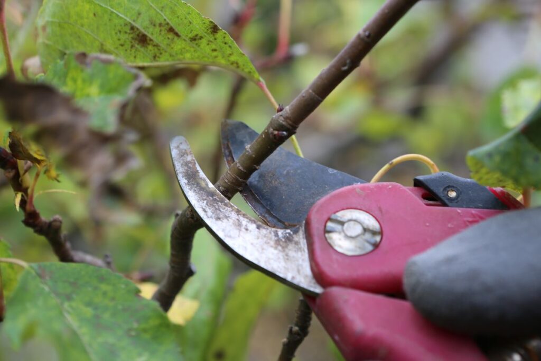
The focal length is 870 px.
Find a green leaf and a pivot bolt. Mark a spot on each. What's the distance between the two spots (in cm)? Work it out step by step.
Green leaf: at (95, 86), depth ≈ 37.0 cm
Pivot bolt: at (353, 232), depth ≈ 30.6 cm
Gap in the image plane ≈ 11.8 cm
Depth gap = 37.0 − 30.6 = 6.4 cm
Straight-line distance = √(gap in the image plane² + depth gap²) = √(11.8² + 6.4²) = 13.4 cm
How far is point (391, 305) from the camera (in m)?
0.286
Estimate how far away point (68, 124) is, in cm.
33.1
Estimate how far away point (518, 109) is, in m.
0.447
